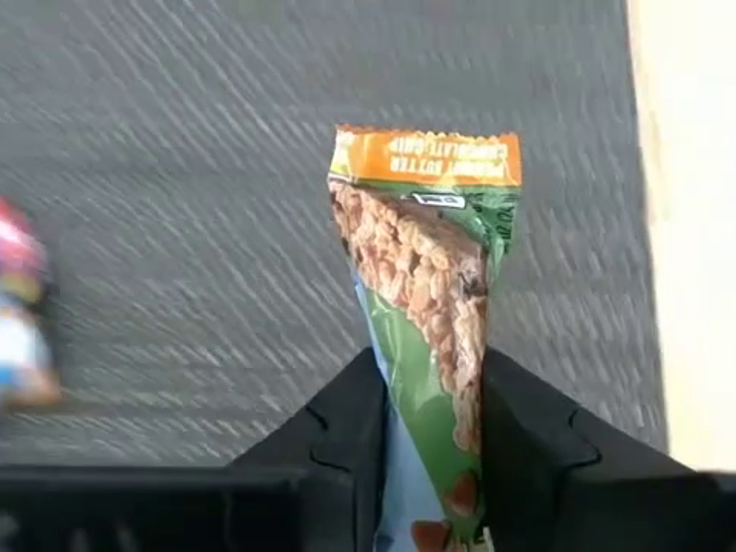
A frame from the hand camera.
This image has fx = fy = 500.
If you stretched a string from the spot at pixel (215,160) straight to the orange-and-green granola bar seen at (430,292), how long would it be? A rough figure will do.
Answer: approximately 120 mm
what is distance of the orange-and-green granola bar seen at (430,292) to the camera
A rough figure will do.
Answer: approximately 81 mm
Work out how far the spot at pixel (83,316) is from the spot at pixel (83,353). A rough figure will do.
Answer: approximately 12 mm
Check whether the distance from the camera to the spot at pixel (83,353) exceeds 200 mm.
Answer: nope
